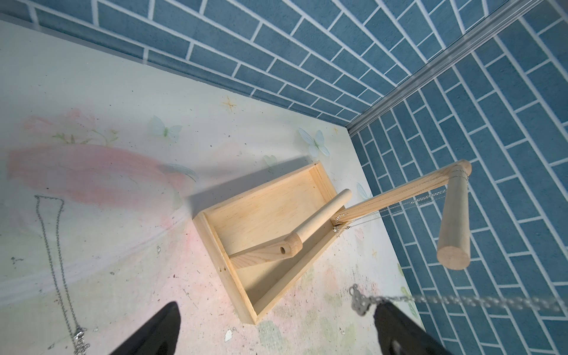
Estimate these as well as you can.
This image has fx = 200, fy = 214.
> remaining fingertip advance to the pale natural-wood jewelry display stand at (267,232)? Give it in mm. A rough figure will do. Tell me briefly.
I'd say 215 millimetres.
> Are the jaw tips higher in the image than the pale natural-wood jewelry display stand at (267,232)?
No.
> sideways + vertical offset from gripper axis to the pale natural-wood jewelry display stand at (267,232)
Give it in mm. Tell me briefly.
The gripper should go 18 millimetres left and 129 millimetres down.
